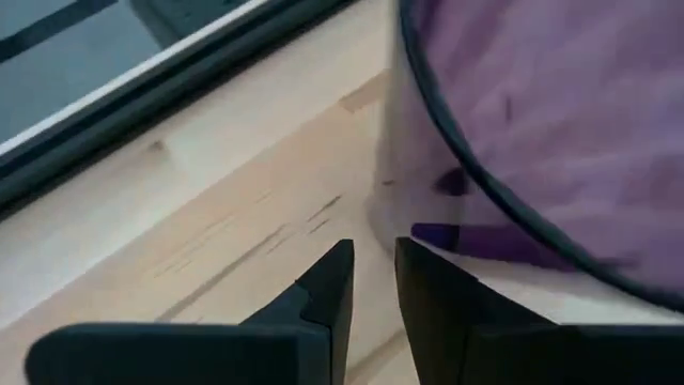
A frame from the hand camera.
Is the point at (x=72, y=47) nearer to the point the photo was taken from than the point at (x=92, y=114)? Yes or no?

No

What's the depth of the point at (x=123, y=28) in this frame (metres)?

1.051 metres

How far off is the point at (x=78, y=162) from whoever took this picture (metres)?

0.198 metres

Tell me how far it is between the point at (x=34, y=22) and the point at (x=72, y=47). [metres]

0.145 metres

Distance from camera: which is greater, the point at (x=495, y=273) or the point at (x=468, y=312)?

The point at (x=495, y=273)

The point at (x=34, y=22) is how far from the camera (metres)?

1.041 metres

